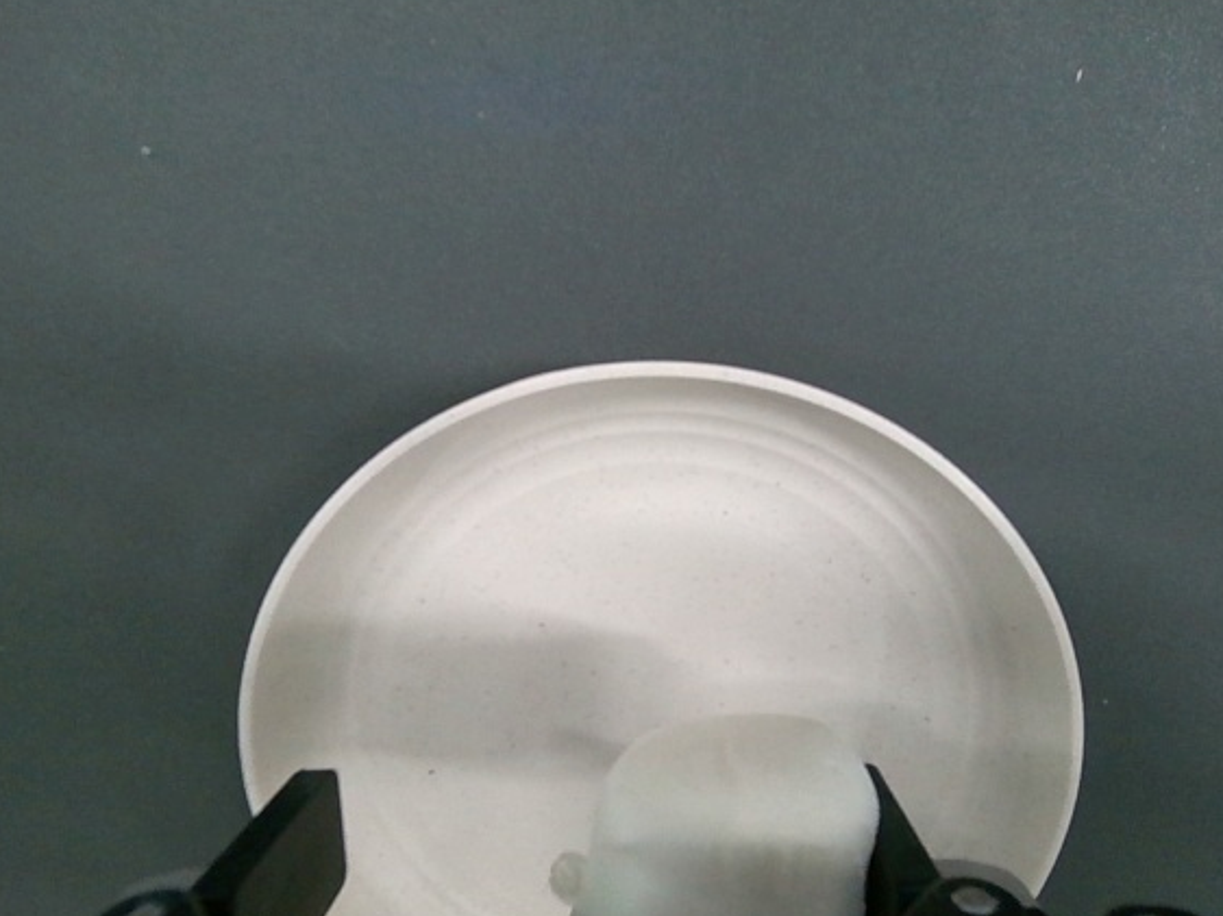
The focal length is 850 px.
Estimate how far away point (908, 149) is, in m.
0.185
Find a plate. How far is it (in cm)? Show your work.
Position in the image: (597, 558)
Edges: (246, 780), (1036, 565)
Size in the image = sqrt((1036 - 246)^2 + (780 - 565)^2) = 819 px
True size: about 19.1 cm
Distance from the camera = focal length * true size / size in the image = 850 * 19.1 / 819 = 19.8 cm
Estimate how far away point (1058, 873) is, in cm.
23.9
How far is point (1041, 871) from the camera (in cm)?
20.0
